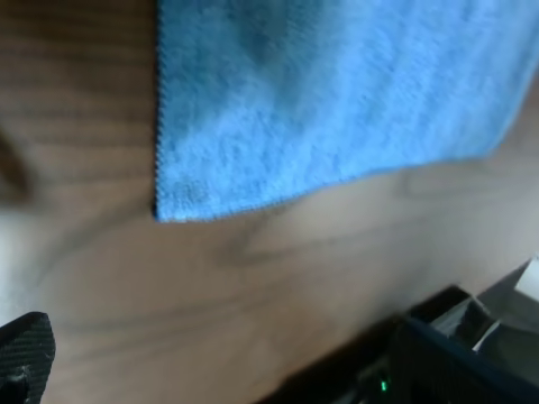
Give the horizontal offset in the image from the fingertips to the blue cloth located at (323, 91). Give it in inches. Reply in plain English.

It comes to 1.8 inches to the right.

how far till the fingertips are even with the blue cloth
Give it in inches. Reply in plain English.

Roughly 3.5 inches.

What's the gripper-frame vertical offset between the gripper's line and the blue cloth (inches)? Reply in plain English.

Offset is 1.8 inches up.

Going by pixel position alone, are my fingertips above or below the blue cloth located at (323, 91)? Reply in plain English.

In the photo, the fingertips are below the blue cloth located at (323, 91).

